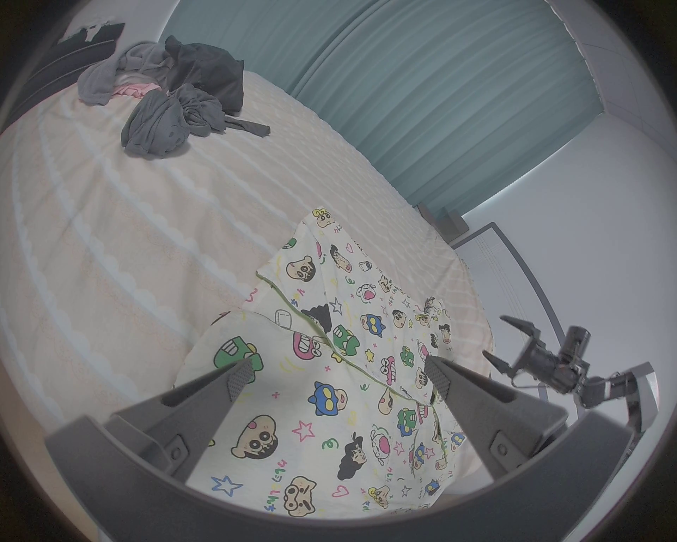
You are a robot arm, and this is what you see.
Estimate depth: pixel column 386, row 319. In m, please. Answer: 0.355
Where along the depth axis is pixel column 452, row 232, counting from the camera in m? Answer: 1.395
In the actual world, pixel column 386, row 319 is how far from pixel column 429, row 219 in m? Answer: 1.455
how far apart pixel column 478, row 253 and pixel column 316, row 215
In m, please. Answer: 1.356
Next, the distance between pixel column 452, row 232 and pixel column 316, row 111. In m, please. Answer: 1.454
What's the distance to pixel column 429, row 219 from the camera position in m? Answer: 1.491
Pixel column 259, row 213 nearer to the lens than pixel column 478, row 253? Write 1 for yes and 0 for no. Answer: 1
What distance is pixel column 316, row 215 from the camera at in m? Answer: 0.360
